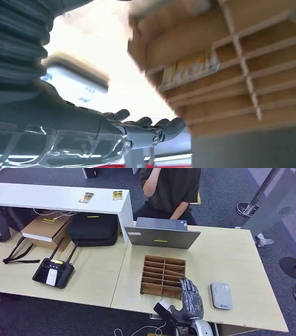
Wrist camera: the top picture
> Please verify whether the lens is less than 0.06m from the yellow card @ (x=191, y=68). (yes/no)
No
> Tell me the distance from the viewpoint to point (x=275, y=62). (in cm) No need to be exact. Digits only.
15
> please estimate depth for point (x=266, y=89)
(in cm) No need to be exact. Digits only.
17
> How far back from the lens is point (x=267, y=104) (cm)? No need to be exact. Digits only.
18
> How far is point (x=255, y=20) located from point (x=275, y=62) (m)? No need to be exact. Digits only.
0.05
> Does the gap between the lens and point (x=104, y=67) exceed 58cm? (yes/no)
No
